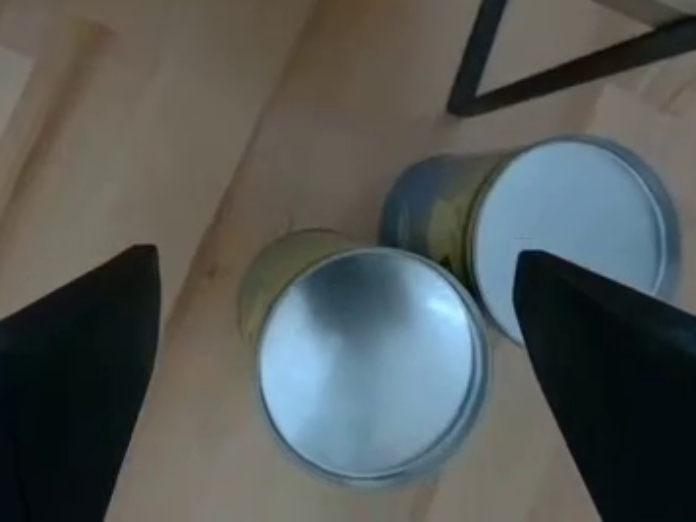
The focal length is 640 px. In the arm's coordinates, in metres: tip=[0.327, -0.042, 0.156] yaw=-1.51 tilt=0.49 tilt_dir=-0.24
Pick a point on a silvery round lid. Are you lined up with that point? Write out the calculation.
Silvery round lid: at (575, 205)
Where the gripper would land: (289, 270)
Error right in the picture: about 0.085 m
Error up in the picture: about 0.019 m
Picture right, in the arm's axes = (cos(yaw), sin(yaw)) = (cos(-1.51), sin(-1.51)) = (0.061, -0.998)
Picture up, in the arm's axes = (-sin(yaw), cos(yaw)) = (0.998, 0.061)
Move = error right * picture right + error up * picture up = 0.085 * (0.061, -0.998) + 0.019 * (0.998, 0.061) = (0.024, -0.084) m
Target = tip + move = (0.327, -0.042) + (0.024, -0.084) = (0.351, -0.126) m
Length of the move = sqrt(0.024^2 + (-0.084)^2) = 0.087 m
Lined up (within 0.02 m)? 0.087 >= 0.02, so no
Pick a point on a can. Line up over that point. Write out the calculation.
Can: at (361, 326)
Where the gripper would land: (289, 270)
Error right in the picture: about 0.020 m
Error up in the picture: about -0.015 m
Picture right, in the arm's axes = (cos(yaw), sin(yaw)) = (cos(-1.51), sin(-1.51)) = (0.061, -0.998)
Picture up, in the arm's axes = (-sin(yaw), cos(yaw)) = (0.998, 0.061)
Move = error right * picture right + error up * picture up = 0.020 * (0.061, -0.998) + (-0.015) * (0.998, 0.061) = (-0.014, -0.021) m
Target = tip + move = (0.327, -0.042) + (-0.014, -0.021) = (0.313, -0.063) m
Length of the move = sqrt((-0.014)^2 + (-0.021)^2) = 0.025 m
Lined up already (within 0.02 m)? 0.025 >= 0.02, so no
